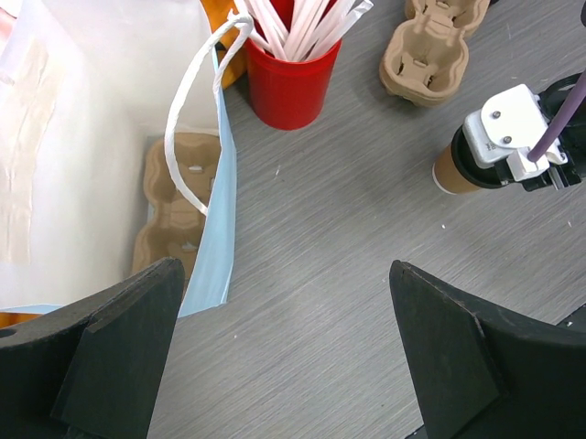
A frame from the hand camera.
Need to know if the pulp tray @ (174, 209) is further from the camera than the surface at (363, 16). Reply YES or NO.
NO
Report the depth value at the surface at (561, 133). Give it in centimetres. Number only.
28.0
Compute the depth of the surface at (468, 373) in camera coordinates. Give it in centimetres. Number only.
8.4
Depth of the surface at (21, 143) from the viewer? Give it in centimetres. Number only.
24.4
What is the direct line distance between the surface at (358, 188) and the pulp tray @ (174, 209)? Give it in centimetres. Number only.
24.3
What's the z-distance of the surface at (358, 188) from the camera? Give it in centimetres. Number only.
49.7
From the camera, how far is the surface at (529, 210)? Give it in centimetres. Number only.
50.6
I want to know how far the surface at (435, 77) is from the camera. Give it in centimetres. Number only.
50.0
